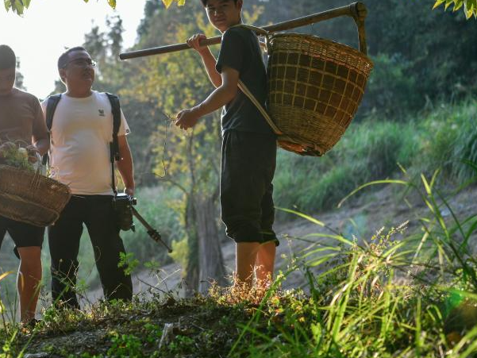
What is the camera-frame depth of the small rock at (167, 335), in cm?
286.7
